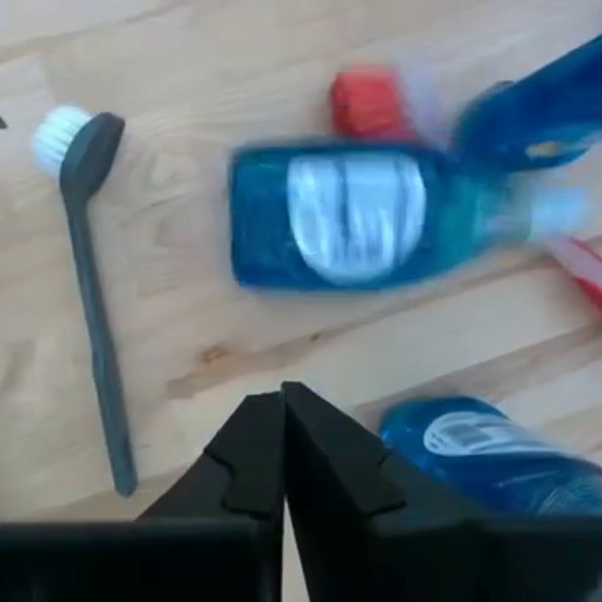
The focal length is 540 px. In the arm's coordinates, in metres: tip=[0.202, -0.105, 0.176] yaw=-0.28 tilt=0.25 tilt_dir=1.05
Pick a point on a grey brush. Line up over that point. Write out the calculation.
Grey brush: at (94, 301)
Spot straight below the gripper: (222, 307)
Gap right in the picture ≈ -0.069 m
Gap up in the picture ≈ 0.004 m
Picture right, in the arm's axes = (cos(yaw), sin(yaw)) = (cos(-0.28), sin(-0.28)) = (0.961, -0.276)
Picture up, in the arm's axes = (-sin(yaw), cos(yaw)) = (0.276, 0.961)
Move = gap right × picture right + gap up × picture up = -0.069 × (0.961, -0.276) + 0.004 × (0.276, 0.961) = (-0.065, 0.023) m
Goal = tip + move = (0.202, -0.105) + (-0.065, 0.023) = (0.137, -0.082) m
Length of the move = √((-0.065)² + 0.023²) = 0.069 m
Lined up before the move (within 0.02 m)? 0.069 ≥ 0.02, so no
